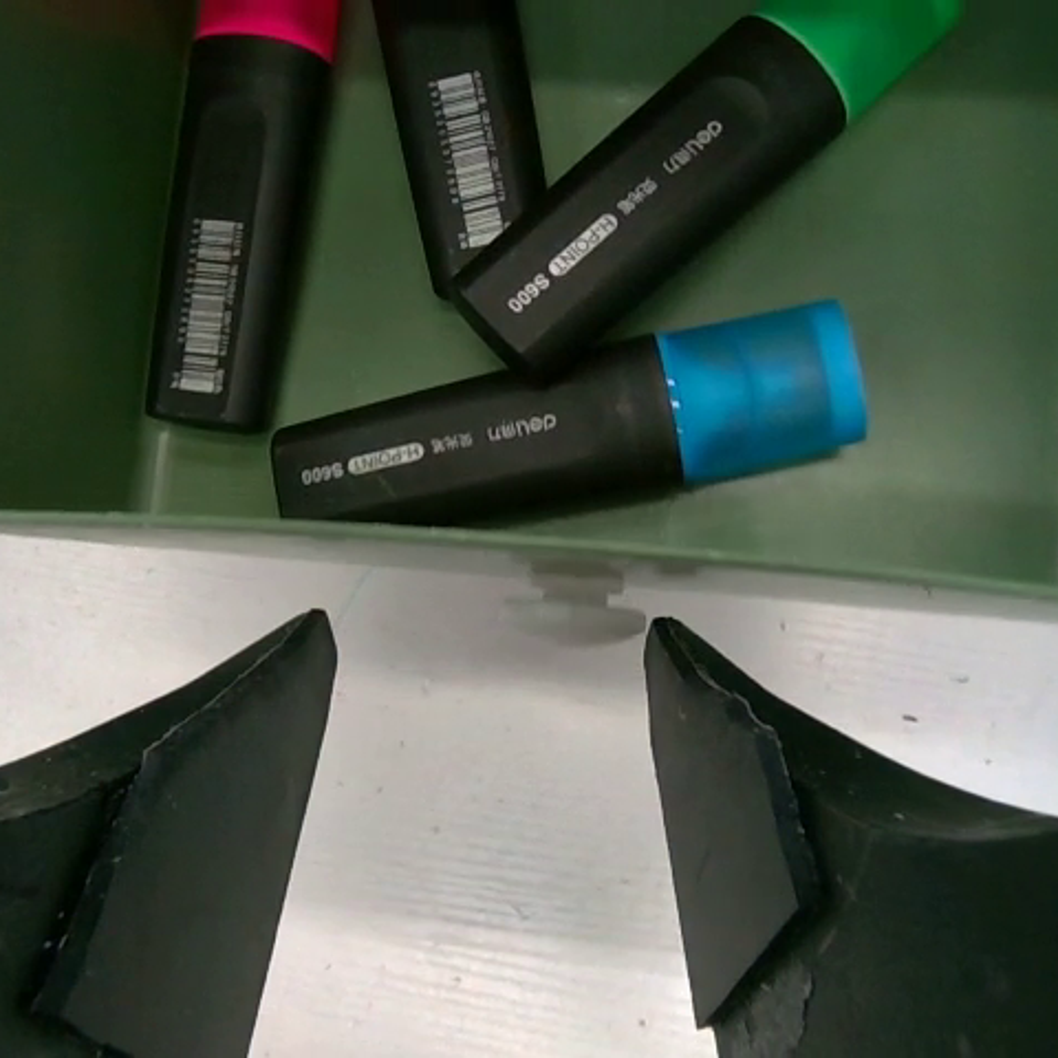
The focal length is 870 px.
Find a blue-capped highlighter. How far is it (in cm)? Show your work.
Pixel: (754, 395)
Opposite edges: (278, 490), (860, 373)
Size in the image = sqrt((860 - 278)**2 + (490 - 373)**2) = 594 px
Actual size ~ 10.3 cm
Distance = focal length * actual size / size in the image = 870 * 10.3 / 594 = 15.1 cm
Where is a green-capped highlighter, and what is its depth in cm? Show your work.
Pixel: (799, 67)
Opposite edges: (655, 93), (753, 204)
Size in the image = sqrt((753 - 655)**2 + (204 - 93)**2) = 148 px
Actual size ~ 2.6 cm
Distance = focal length * actual size / size in the image = 870 * 2.6 / 148 = 15.3 cm
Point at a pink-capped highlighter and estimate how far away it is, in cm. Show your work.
Pixel: (261, 60)
Opposite edges: (173, 200), (306, 218)
Size in the image = sqrt((306 - 173)**2 + (218 - 200)**2) = 134 px
Actual size ~ 2.5 cm
Distance = focal length * actual size / size in the image = 870 * 2.5 / 134 = 16.2 cm
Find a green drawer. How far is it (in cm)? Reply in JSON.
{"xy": [1015, 230], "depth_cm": 15.8}
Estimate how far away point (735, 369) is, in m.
0.145
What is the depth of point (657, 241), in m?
0.147
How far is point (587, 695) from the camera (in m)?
0.303
